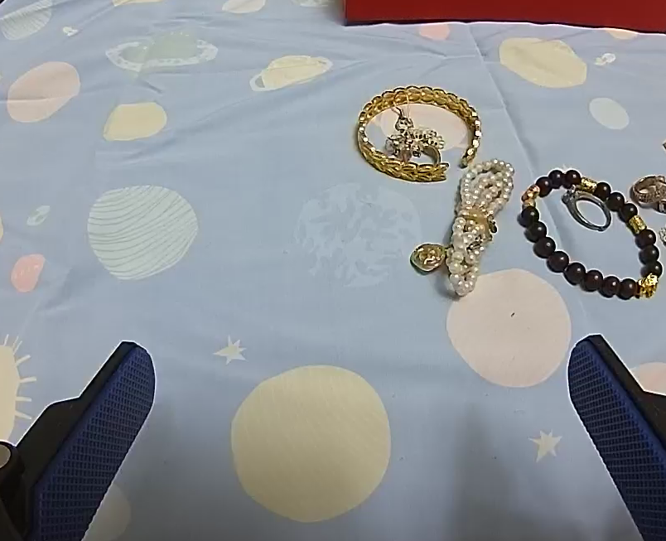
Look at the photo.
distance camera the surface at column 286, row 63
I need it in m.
0.27
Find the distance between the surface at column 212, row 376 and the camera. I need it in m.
0.17
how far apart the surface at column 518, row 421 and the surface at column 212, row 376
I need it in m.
0.11
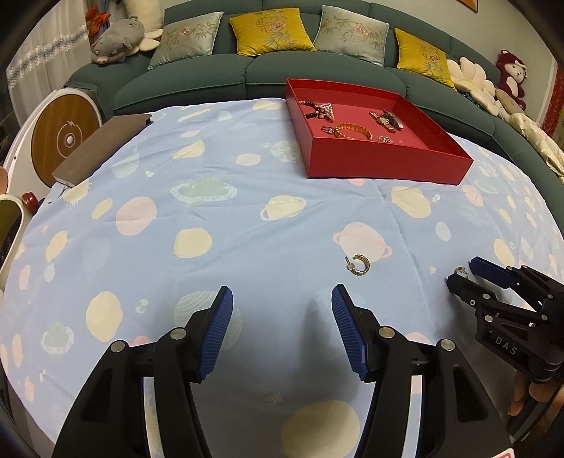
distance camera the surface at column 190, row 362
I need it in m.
0.06
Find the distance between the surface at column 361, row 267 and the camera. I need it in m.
0.17
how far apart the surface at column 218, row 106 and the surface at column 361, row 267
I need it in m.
0.37
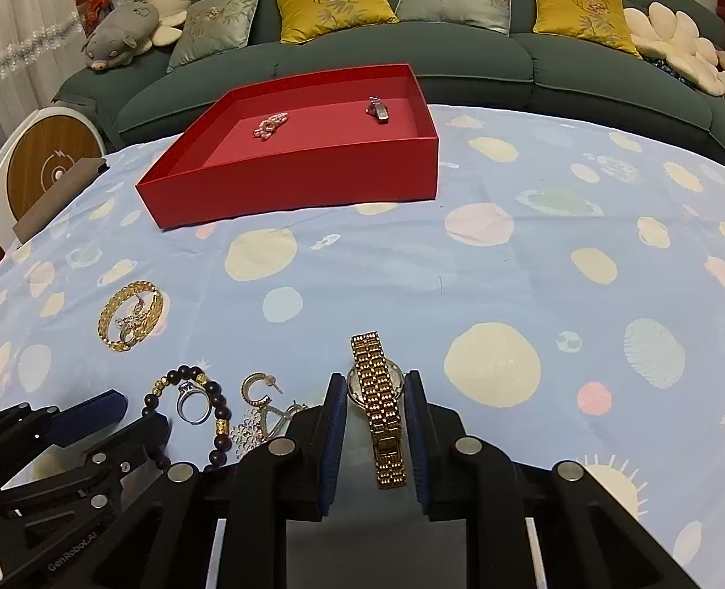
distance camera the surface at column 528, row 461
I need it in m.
0.12
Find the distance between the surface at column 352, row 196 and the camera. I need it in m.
0.24
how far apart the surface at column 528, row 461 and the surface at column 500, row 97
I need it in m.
0.91
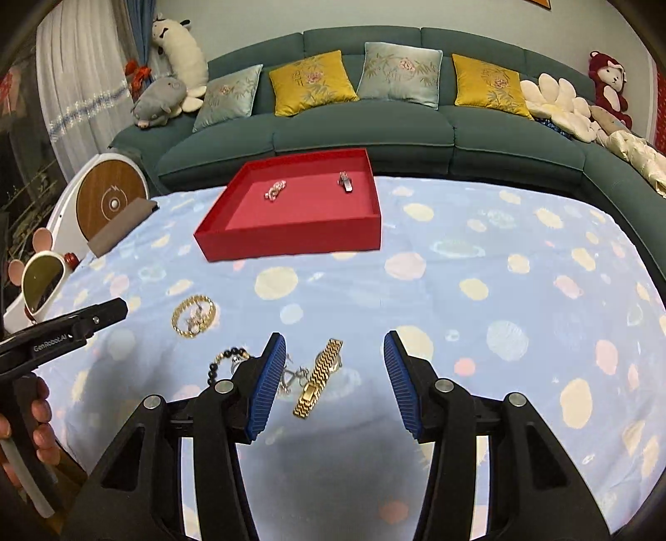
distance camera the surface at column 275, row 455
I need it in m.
0.16
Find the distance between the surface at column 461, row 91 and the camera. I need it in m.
0.93
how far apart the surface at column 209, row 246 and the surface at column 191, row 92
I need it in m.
1.63
